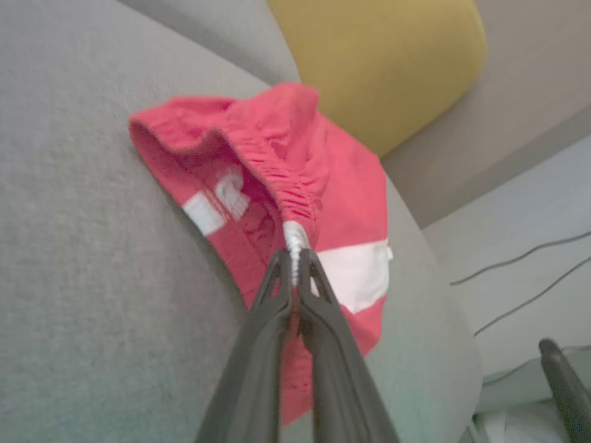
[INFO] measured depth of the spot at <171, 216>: 16.4 cm
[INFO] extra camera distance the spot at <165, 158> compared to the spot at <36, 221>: 5.1 cm
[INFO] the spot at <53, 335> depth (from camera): 10.1 cm
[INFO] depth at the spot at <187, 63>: 26.7 cm
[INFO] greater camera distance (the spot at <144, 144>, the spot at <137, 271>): the spot at <144, 144>
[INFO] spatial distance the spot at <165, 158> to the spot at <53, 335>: 10.0 cm
